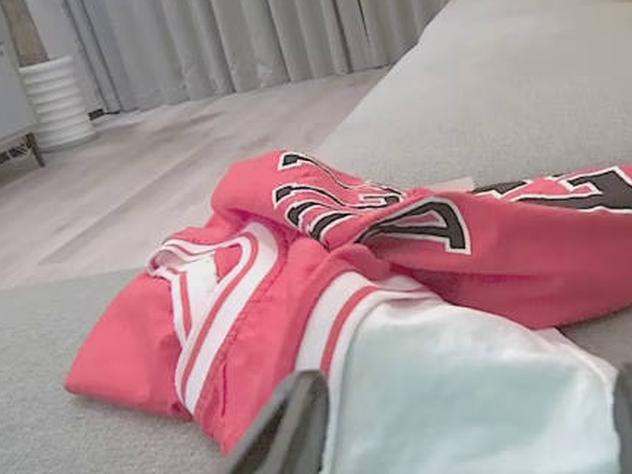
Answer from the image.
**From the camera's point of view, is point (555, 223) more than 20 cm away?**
yep

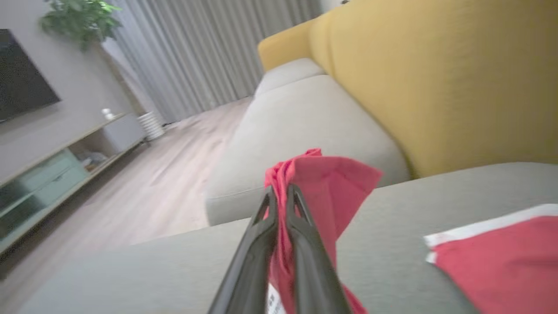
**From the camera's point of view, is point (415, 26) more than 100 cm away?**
nope

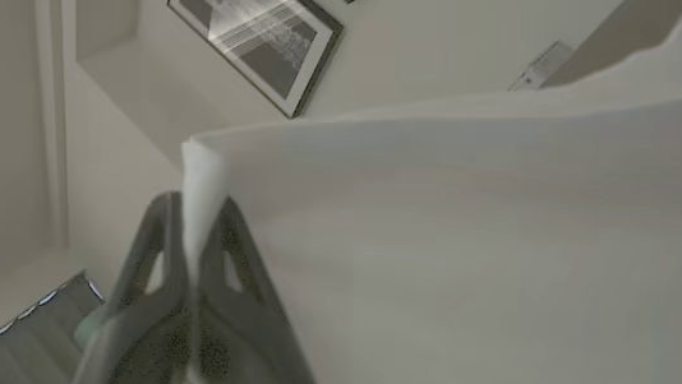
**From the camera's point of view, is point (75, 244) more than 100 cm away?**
yep

